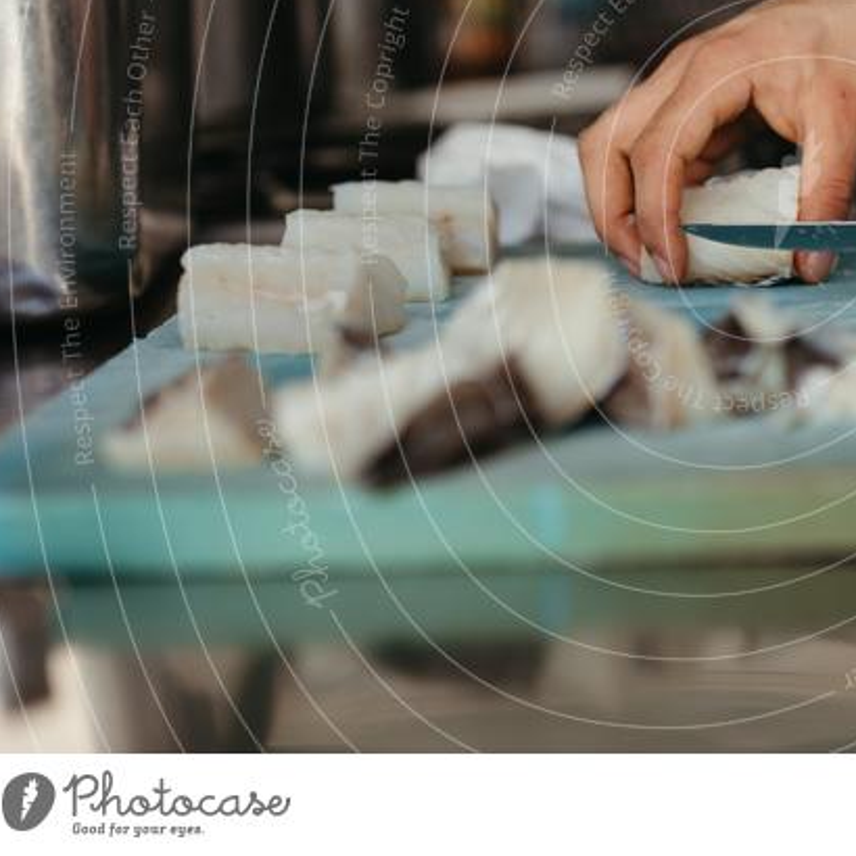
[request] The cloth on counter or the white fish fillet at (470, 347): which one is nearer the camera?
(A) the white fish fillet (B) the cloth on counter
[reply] A
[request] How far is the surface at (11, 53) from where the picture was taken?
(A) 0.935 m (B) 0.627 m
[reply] A
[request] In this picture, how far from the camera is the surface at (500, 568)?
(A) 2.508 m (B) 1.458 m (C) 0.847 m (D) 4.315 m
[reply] C
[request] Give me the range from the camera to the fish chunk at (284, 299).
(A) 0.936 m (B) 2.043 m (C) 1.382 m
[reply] A
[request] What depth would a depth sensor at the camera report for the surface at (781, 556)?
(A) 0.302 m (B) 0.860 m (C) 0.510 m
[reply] B
